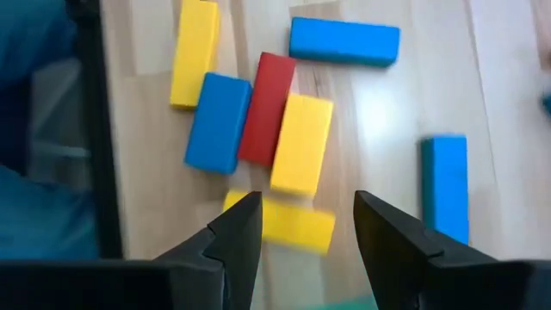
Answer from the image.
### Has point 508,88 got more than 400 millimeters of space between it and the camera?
no

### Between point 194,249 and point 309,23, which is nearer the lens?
point 194,249

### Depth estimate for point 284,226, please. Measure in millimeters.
187 millimeters

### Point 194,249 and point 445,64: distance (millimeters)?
216 millimeters

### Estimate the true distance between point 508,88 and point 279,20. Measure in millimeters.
174 millimeters

